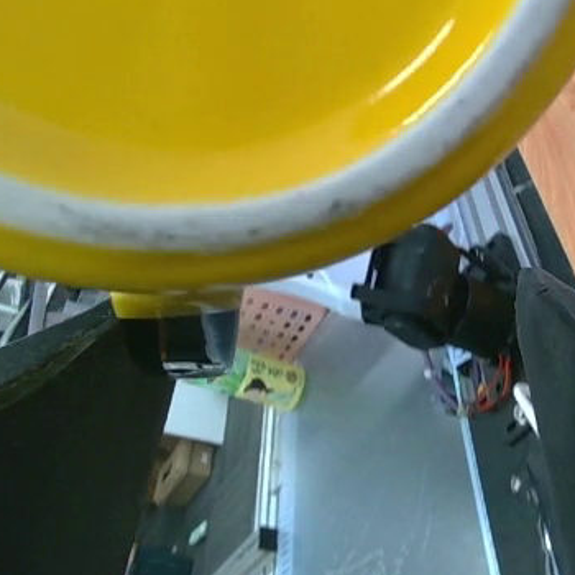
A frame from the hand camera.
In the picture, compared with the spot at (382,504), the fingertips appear higher.
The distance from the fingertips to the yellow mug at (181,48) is 0.103 m.
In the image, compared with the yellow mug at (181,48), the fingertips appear lower.
